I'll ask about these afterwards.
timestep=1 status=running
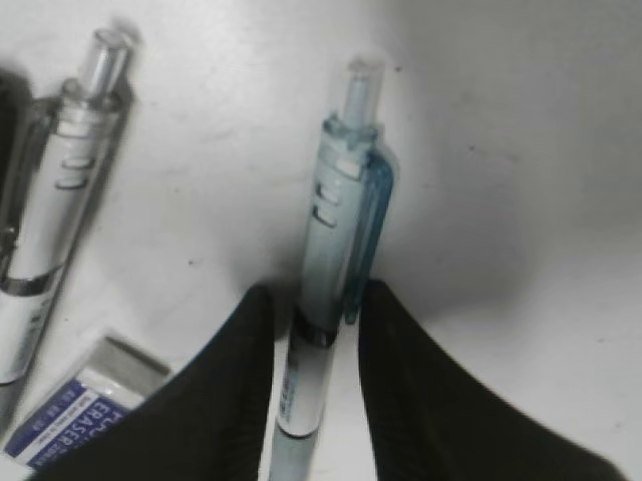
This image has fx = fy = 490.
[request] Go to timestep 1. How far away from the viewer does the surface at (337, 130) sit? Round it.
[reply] 4 inches.
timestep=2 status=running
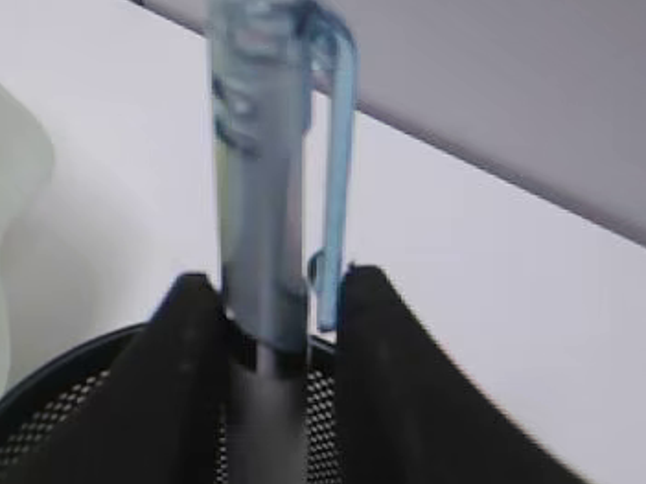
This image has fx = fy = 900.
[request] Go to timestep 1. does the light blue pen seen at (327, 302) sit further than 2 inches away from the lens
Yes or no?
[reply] Yes.
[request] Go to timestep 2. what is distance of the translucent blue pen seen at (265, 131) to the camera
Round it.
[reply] 4 inches.
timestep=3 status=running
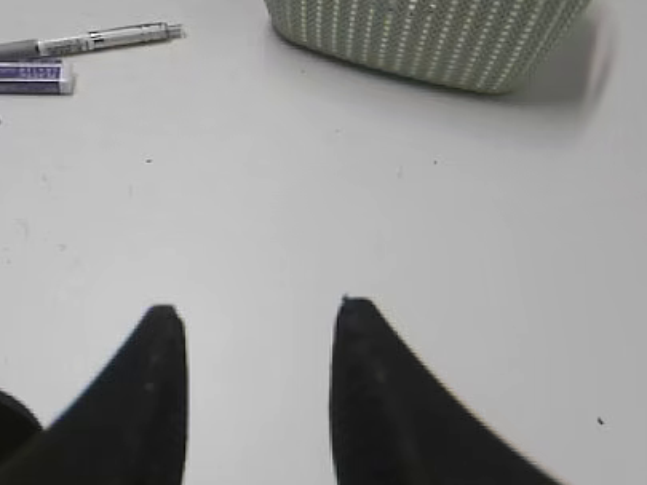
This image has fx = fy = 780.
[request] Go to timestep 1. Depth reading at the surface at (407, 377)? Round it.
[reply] 3 inches.
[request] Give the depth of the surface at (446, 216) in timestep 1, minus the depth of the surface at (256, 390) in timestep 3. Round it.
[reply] -10 inches.
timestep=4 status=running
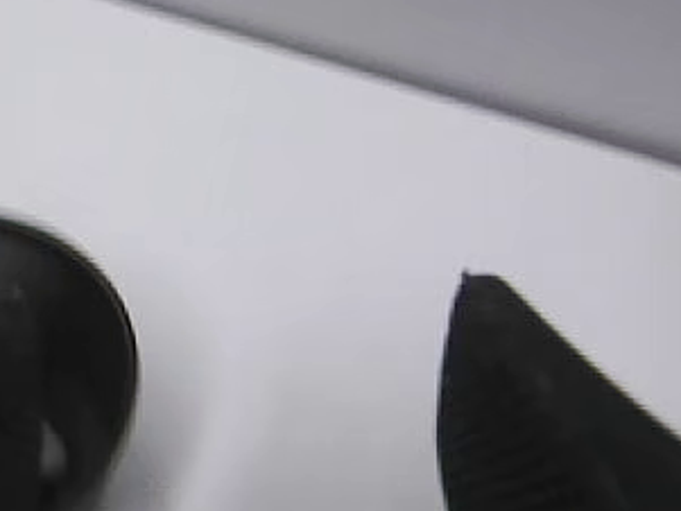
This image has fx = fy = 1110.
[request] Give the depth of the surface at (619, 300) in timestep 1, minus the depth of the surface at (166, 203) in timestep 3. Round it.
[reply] -12 inches.
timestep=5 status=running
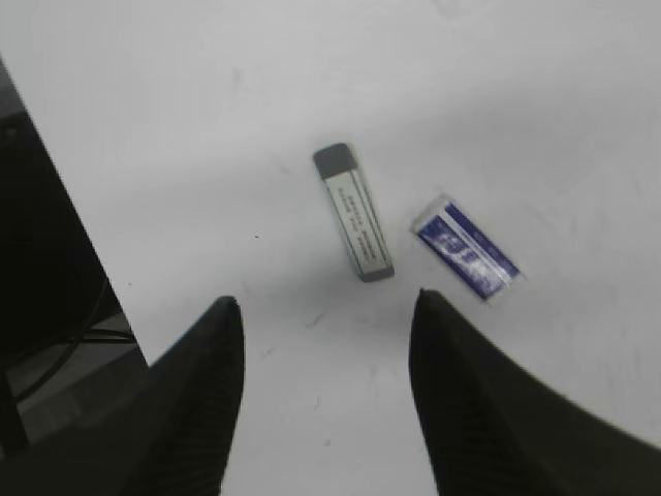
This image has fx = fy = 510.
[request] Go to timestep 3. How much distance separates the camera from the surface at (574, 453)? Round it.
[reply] 14 inches.
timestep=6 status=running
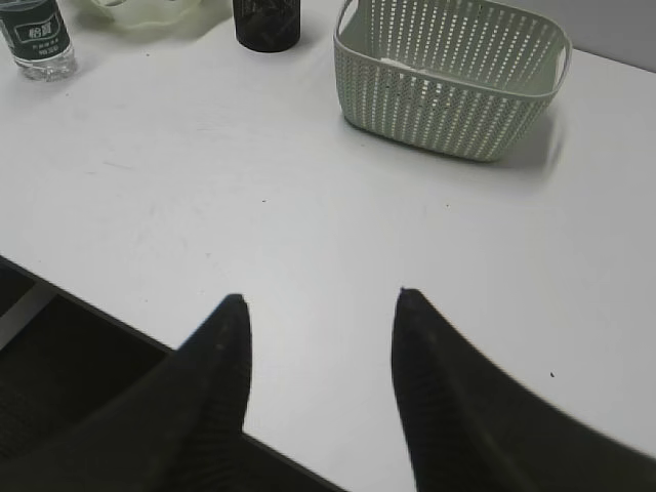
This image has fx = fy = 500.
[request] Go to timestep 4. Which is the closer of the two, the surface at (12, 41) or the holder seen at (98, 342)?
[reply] The holder seen at (98, 342).
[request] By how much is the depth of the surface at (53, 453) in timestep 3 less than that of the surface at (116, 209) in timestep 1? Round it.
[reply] 1 inch.
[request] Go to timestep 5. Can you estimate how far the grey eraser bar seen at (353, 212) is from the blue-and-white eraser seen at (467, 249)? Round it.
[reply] 2 inches.
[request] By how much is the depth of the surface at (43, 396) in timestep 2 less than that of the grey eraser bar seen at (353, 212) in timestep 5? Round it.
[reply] 3 inches.
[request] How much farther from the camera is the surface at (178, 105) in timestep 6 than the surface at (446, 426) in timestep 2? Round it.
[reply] 17 inches.
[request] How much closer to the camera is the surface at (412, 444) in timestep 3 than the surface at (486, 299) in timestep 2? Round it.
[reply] 8 inches.
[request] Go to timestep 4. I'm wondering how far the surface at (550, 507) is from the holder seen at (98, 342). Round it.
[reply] 7 inches.
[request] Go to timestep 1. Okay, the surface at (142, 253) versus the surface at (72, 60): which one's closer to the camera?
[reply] The surface at (72, 60).
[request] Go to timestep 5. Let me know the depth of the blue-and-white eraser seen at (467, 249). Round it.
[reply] 8 inches.
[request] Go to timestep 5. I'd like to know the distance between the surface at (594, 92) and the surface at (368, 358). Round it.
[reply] 6 inches.
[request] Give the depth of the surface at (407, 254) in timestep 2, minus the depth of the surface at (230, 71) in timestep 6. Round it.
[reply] -11 inches.
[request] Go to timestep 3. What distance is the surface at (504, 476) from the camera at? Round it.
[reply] 3 inches.
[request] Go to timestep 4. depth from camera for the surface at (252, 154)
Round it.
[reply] 15 inches.
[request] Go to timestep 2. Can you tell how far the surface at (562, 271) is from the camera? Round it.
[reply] 11 inches.
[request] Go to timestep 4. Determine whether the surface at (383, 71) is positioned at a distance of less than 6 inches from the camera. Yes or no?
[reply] No.
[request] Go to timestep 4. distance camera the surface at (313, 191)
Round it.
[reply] 15 inches.
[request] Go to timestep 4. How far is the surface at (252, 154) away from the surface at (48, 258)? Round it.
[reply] 6 inches.
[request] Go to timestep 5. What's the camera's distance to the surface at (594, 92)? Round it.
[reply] 8 inches.
